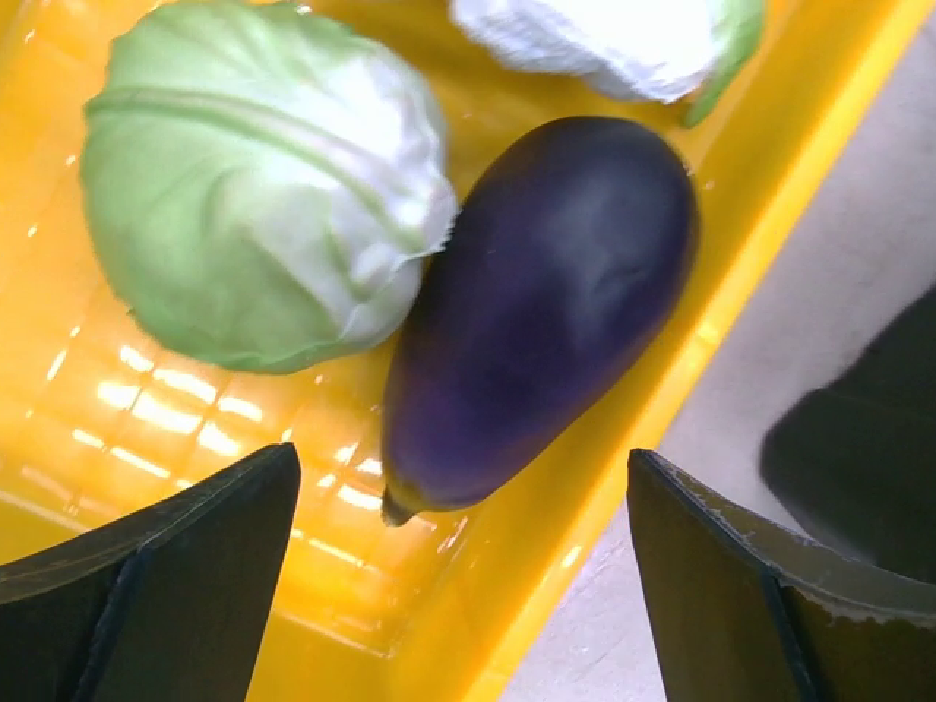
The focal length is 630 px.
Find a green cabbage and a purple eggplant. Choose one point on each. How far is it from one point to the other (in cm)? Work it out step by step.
Green cabbage: pixel (271, 204), depth ~ 14.5 cm
Purple eggplant: pixel (555, 281), depth ~ 15.9 cm
Difference in the image plane ~ 6.9 cm
Depth difference = 15.9 - 14.5 = 1.4 cm
Total distance = sqrt(difference in the image plane**2 + depth difference**2) = sqrt(6.9**2 + 1.4**2) = 7.0 cm
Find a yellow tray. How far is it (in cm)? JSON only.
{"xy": [43, 424], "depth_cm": 21.8}
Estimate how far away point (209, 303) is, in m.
0.156
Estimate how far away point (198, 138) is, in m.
0.144
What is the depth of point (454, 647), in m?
0.222
